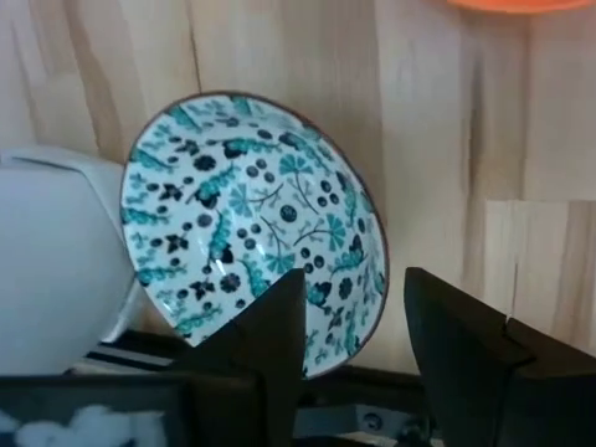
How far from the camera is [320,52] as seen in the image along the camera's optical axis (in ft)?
0.585

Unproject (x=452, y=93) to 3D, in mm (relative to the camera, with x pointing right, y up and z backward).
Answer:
(63, 53, -160)

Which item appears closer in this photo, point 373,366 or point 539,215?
point 539,215

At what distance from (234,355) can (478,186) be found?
0.462 ft

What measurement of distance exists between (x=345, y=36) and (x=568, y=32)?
85 mm

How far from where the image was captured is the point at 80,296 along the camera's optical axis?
210 millimetres

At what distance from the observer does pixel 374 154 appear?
18.2cm

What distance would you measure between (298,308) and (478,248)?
122 millimetres

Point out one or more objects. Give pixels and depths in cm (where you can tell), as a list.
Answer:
- speckled bowl (256,224): 20.7 cm
- white pot (16,268)

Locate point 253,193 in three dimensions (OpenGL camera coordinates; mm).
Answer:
(-22, 15, -203)

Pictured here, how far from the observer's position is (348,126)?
0.600 ft

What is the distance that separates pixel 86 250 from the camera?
8.43 inches

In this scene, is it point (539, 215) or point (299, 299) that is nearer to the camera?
point (299, 299)

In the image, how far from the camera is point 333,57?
0.579 feet

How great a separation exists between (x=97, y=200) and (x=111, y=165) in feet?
0.084

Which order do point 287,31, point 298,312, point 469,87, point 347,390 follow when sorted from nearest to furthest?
point 298,312 < point 469,87 < point 287,31 < point 347,390

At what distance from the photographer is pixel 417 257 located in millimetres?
188

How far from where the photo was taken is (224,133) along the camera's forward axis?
7.01 inches
